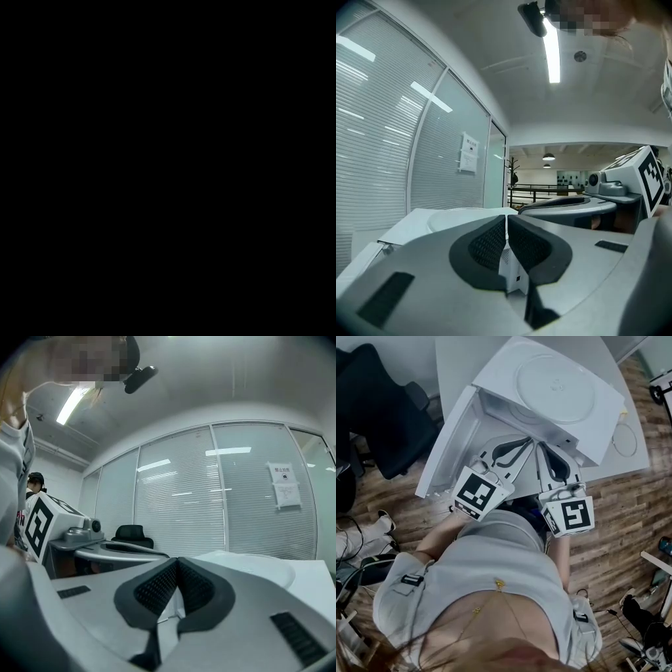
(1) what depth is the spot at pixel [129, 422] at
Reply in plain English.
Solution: Roughly 171.9 cm from the viewpoint.
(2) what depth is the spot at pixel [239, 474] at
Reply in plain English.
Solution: Roughly 81.5 cm from the viewpoint.
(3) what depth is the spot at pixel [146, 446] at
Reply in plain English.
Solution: Roughly 137.6 cm from the viewpoint.
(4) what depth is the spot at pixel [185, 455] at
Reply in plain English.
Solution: Roughly 108.3 cm from the viewpoint.
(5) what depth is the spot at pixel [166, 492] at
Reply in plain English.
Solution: Roughly 109.1 cm from the viewpoint.
